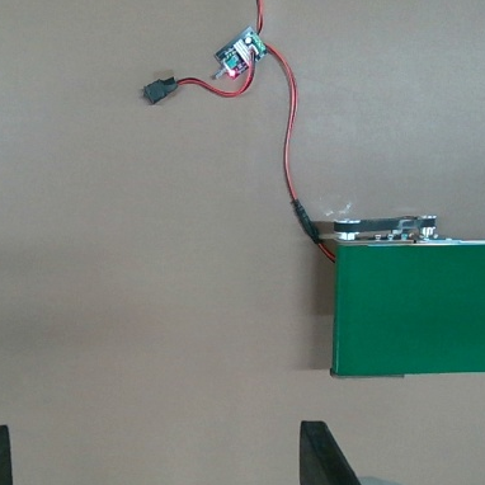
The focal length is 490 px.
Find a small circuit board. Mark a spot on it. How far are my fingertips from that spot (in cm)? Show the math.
Where the fingertips would meet: at (158, 435), depth ≈ 16.4 cm
Small circuit board: at (234, 56), depth ≈ 55.3 cm
Ahead = object depth − fingertip depth = 55.3 − 16.4 = 38.9 cm
Right of the fingertips ≈ 6.1 cm
Down from the fingertips ≈ -28.0 cm
Distance = √(ahead² + right² + down²) = √(38.9² + 6.1² + (-28.0)²) = 48.3 cm
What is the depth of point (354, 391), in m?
0.633
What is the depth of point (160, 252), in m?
0.600
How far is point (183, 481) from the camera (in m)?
0.655
